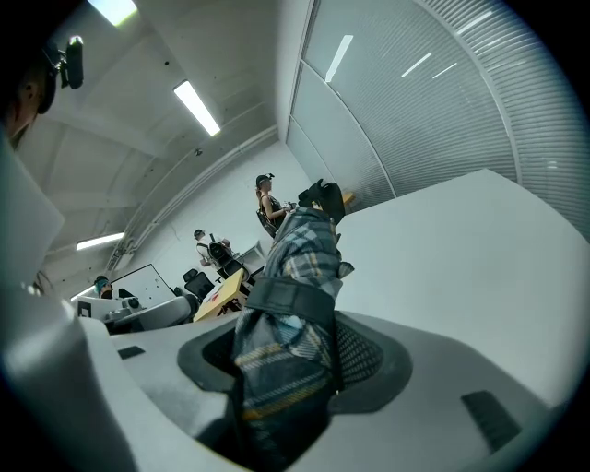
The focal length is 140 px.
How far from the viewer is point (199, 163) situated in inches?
104.96

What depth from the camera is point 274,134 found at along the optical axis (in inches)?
106.66

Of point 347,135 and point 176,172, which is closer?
point 347,135

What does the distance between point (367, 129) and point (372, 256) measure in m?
1.229

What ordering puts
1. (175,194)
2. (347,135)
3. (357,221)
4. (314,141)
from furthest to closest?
(175,194), (314,141), (347,135), (357,221)

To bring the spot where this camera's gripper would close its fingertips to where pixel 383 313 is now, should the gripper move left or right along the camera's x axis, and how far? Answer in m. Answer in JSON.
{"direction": "right", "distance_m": 0.208}

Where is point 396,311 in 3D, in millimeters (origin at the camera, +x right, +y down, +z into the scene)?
(224, 161, 250)

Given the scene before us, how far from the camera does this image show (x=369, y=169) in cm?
130.8

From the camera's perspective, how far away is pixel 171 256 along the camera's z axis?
3002mm

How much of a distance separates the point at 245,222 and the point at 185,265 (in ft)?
6.681

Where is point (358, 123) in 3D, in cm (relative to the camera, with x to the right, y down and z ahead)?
(57.4, -107.7, 101.2)

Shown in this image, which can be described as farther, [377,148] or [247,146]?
[247,146]

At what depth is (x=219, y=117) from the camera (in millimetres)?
2158

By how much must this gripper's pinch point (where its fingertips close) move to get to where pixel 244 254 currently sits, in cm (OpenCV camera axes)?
(-118.0, 32.0, 297.4)

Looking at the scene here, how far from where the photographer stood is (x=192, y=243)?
305.5 cm

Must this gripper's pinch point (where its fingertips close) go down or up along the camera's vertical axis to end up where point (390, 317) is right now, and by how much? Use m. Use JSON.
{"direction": "down", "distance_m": 0.121}

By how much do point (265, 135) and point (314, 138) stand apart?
1443 mm

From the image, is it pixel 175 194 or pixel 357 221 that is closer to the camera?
pixel 357 221

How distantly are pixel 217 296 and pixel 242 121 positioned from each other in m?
3.358

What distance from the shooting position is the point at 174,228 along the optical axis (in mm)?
2953

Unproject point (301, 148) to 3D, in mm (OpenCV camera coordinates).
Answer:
(105, -1710, 2378)

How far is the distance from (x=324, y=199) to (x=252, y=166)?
255.9 centimetres

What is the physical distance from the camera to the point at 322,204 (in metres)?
1.385

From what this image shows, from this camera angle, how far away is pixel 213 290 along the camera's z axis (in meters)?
1.435

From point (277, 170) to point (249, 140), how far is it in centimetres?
90.9

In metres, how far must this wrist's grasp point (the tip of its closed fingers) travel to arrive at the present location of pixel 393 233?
0.551

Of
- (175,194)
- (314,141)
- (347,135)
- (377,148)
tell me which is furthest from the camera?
(175,194)
